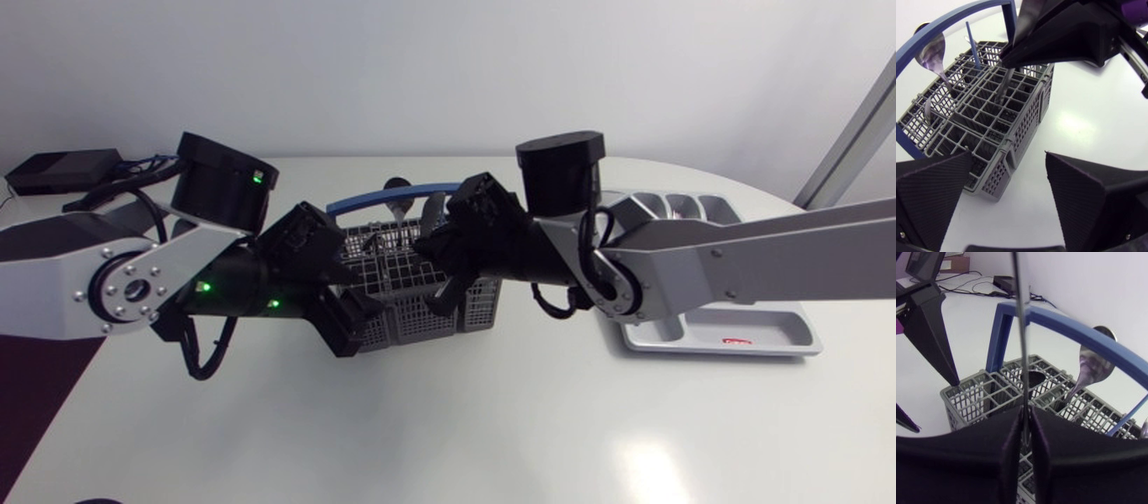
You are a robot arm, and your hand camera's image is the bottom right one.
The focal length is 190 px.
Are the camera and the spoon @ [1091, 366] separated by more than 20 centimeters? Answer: No
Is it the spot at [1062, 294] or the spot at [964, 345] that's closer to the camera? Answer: The spot at [964, 345]
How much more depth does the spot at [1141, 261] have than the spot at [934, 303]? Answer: About 30.5 centimeters
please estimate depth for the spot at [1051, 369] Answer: About 25.1 centimeters
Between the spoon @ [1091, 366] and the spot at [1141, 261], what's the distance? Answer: About 56.2 centimeters
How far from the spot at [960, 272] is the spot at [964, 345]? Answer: About 181.5 centimeters
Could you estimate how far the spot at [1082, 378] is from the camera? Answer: About 18.3 centimeters
